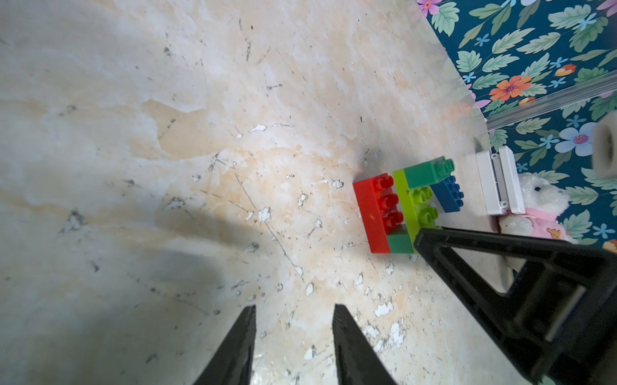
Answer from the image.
Is the gripper lined up with the short dark-green brick at x=398, y=241 to within 50 mm? Reply YES or NO.
NO
Is the gripper lined up with the red brick at x=373, y=213 to within 30 mm? Reply YES or NO.
NO
What's the left-right, up-down, front-back correction to get the jaws on the lime brick at x=417, y=203, in mm? No need to be exact. Tell me briefly.
Go 96 mm right, 4 mm up and 88 mm forward.
Should the hand be moved left or right to match up with the loose blue brick at x=451, y=196? Tell me briefly.
Right, judging by the image.
